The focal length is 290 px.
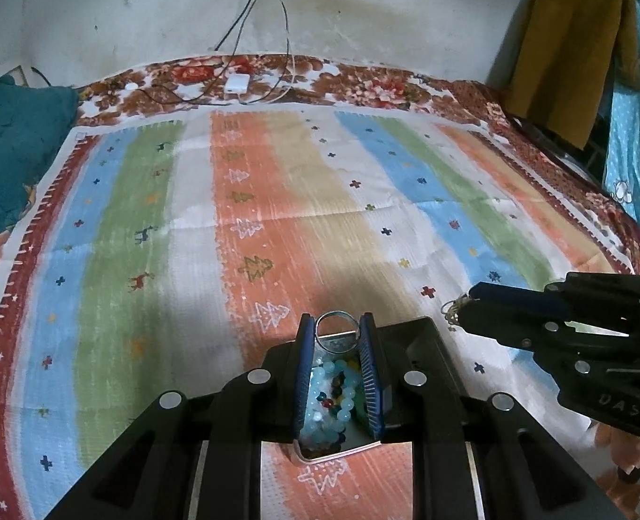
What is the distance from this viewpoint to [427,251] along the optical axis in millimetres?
400

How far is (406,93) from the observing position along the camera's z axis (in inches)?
35.11

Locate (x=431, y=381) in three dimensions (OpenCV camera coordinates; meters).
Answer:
(0.031, 0.035, 0.074)

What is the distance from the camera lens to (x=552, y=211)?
592 mm

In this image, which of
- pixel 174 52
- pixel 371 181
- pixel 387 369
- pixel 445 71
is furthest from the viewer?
pixel 445 71

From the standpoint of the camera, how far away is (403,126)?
0.739 metres

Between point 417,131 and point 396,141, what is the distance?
0.145 meters

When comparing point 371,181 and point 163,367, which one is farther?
point 371,181

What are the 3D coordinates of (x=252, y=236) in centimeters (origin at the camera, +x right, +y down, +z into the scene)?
(-8.9, -3.1, 37.3)

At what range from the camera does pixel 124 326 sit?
25.3cm

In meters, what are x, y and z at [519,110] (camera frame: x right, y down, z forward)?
(0.879, -0.665, 0.940)

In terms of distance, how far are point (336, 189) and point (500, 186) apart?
0.452 metres

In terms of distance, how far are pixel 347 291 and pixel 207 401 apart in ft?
0.894

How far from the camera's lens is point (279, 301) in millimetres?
313

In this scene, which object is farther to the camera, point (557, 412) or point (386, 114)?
point (386, 114)

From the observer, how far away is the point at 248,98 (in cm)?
70.0

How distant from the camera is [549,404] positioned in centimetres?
23.5

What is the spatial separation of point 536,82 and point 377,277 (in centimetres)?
126.4

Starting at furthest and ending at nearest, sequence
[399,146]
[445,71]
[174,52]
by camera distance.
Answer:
[445,71] > [174,52] > [399,146]

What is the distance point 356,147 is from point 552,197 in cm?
62.4

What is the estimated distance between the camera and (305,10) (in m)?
0.728

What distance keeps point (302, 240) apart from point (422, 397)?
1.059 ft

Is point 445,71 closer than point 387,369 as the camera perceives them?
No
